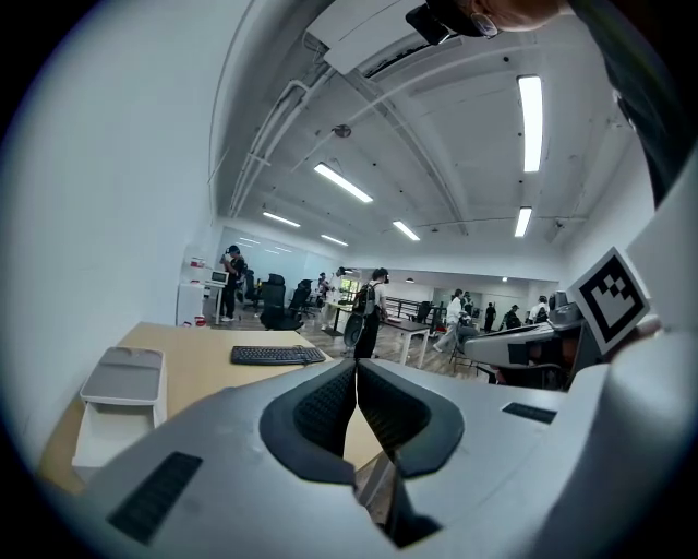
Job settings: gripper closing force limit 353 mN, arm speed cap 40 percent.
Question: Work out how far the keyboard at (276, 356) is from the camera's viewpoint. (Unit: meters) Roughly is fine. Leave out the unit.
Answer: 0.7

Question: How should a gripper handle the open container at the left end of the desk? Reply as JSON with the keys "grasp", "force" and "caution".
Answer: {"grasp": "pinch one side wall near the rim", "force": "gentle", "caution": "keep it level and avoid knocking the wall beside it"}

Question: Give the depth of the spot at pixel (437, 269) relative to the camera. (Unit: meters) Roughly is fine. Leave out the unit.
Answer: 4.8

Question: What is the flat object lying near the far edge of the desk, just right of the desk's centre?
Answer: It is a computer keyboard.

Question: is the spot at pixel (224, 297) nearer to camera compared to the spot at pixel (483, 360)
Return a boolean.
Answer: False

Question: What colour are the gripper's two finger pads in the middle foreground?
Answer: The finger pads are black.

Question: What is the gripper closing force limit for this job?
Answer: The gripper closing force limit is 353 mN.

